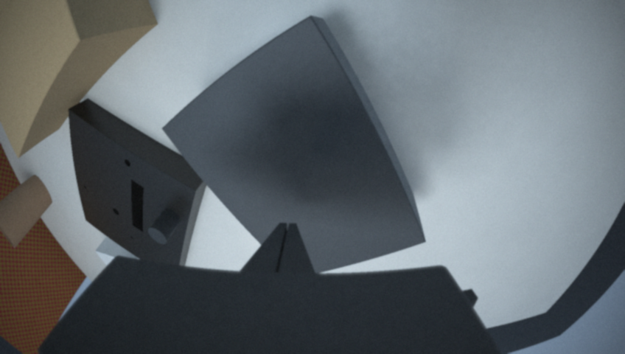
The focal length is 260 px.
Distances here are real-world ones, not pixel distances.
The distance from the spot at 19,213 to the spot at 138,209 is 32 centimetres.
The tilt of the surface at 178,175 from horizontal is 89 degrees.
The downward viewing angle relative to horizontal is 55 degrees.
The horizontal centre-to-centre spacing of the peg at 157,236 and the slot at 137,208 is 5 centimetres.
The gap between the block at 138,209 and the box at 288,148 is 4 centimetres.
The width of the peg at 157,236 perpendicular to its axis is 2 centimetres.
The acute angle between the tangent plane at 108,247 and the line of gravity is 0 degrees.
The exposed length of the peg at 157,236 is 3 centimetres.
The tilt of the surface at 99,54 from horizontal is 90 degrees.
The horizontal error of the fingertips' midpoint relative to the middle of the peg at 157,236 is 14 centimetres.
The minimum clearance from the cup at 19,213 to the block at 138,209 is 18 centimetres.
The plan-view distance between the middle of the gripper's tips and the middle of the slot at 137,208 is 19 centimetres.
